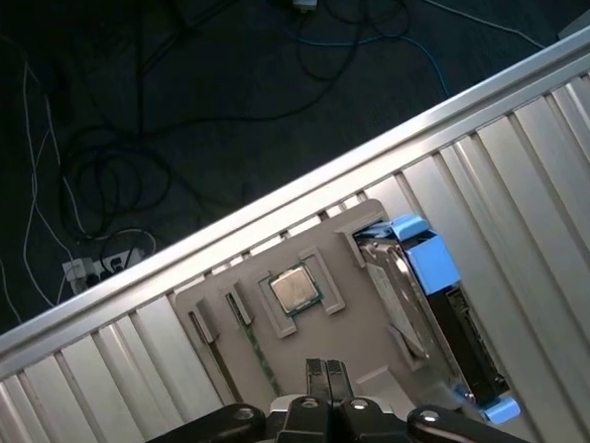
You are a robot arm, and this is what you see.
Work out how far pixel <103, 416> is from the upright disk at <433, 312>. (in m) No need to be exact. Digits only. 0.3
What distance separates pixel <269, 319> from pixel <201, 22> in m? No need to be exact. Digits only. 1.1
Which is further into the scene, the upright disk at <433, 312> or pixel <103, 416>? pixel <103, 416>
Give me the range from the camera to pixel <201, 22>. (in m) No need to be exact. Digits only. 1.2
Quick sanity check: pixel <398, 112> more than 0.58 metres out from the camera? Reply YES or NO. YES.
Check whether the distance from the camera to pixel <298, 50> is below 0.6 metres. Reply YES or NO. NO.
